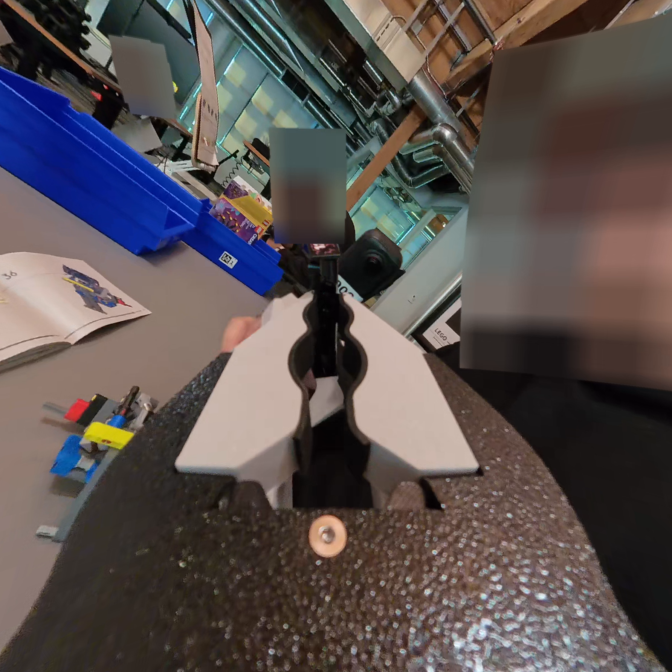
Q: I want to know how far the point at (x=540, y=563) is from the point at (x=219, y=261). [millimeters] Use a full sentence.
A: The distance from the point at (x=540, y=563) to the point at (x=219, y=261) is 868 mm.
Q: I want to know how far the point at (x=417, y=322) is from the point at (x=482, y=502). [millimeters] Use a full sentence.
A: The distance from the point at (x=417, y=322) to the point at (x=482, y=502) is 4438 mm.
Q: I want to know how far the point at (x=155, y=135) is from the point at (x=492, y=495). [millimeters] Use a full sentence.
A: The distance from the point at (x=155, y=135) to the point at (x=492, y=495) is 4598 mm.
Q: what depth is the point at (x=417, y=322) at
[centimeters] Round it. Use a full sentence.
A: Seen from the camera, the point at (x=417, y=322) lies at a depth of 435 cm.
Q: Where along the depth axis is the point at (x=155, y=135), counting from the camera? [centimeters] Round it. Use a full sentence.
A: Along the camera's viewing axis, the point at (x=155, y=135) is 339 cm out.
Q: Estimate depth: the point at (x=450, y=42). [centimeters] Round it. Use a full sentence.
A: The distance between the lens and the point at (x=450, y=42) is 332 cm.
